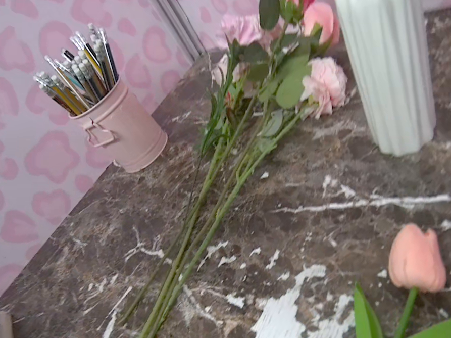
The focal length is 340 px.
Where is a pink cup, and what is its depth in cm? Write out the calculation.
Position in the image: (121, 129)
Edges: (101, 149), (147, 112)
Span in the image = √((147 - 101)² + (149 - 112)²) = 59 px
True span ≈ 8.8 cm
Distance from the camera = focal length × true span / span in the image = 340 × 8.8 / 59 = 50.7 cm
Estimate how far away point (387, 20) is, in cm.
23.9
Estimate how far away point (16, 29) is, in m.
0.557
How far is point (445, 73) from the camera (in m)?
0.371
